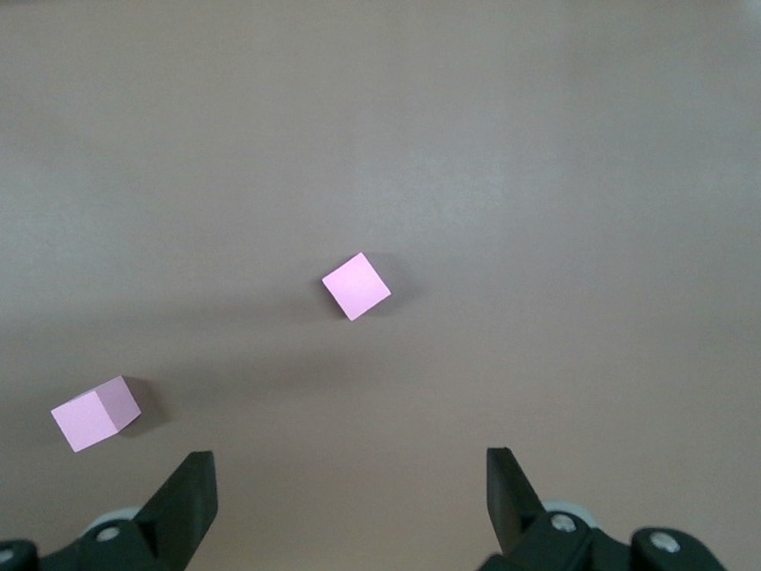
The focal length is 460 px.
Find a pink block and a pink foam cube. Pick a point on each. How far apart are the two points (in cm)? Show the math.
Pink block: at (358, 288), depth ≈ 56.1 cm
Pink foam cube: at (101, 411), depth ≈ 55.4 cm
Offset across the image ≈ 34.6 cm
Depth offset = 56.1 - 55.4 = 0.7 cm
Total distance = sqrt(offset across the image^2 + depth offset^2) = sqrt(34.6^2 + 0.7^2) = 34.6 cm
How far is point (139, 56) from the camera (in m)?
0.569
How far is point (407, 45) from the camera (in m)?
0.579
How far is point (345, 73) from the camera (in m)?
0.581
